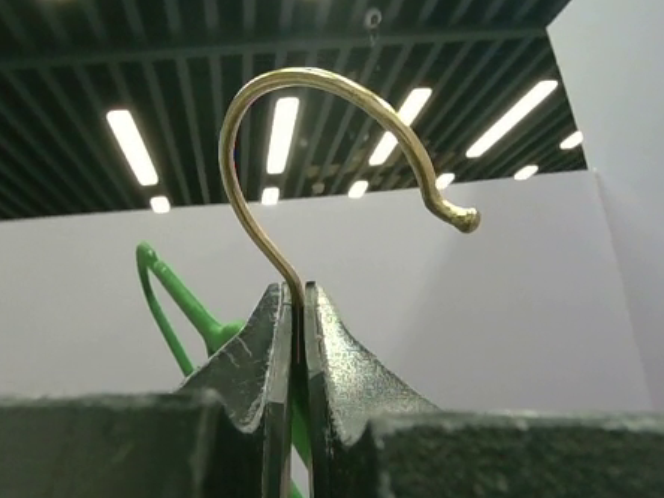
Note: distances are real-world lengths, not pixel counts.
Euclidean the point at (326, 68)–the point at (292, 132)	2.4 ft
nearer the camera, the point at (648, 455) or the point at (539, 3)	The point at (648, 455)
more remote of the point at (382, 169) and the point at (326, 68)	The point at (382, 169)
